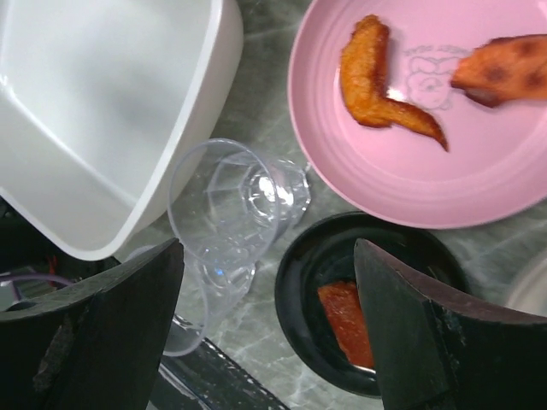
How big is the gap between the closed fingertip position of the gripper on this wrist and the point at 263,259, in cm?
16.3

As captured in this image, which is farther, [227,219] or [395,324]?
[227,219]

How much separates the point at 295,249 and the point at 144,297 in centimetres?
17.7

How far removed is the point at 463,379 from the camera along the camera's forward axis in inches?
2.41

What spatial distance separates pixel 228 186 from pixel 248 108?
0.239ft

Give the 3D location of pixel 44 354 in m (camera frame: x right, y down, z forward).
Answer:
(-0.044, 0.028, 0.062)

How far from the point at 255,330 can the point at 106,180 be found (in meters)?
0.229

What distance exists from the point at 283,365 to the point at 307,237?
135 millimetres

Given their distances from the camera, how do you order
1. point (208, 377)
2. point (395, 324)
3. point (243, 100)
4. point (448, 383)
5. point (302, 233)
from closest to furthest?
point (448, 383)
point (395, 324)
point (302, 233)
point (243, 100)
point (208, 377)

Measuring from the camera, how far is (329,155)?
25.7 centimetres

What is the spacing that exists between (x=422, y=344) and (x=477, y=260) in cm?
19.9

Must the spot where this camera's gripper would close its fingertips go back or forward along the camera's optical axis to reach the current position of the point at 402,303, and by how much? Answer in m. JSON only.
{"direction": "back", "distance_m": 0.061}

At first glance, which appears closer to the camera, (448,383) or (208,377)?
(448,383)

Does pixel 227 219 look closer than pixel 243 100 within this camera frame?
No

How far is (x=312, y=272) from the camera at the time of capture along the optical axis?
0.277 m

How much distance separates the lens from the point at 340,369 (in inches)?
11.02

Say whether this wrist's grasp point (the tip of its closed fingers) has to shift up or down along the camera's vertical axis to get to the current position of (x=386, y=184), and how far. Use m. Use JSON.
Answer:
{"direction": "up", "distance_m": 0.032}

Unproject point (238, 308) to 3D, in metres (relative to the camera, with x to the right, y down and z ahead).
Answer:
(-0.041, 0.103, 0.326)

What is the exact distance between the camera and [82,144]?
0.376 metres

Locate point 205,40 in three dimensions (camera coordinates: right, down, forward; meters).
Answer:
(-0.047, -0.103, 0.212)

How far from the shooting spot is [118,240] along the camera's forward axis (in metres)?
0.263

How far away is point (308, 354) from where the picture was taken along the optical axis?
11.27 inches

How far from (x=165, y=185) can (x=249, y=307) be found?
14.3 cm

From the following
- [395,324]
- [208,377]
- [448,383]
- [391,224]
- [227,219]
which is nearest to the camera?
[448,383]

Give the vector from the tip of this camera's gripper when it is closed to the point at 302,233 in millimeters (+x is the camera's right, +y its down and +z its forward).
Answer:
(23, 6, 120)

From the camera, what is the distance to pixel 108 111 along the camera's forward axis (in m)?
0.356

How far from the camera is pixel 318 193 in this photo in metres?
0.280
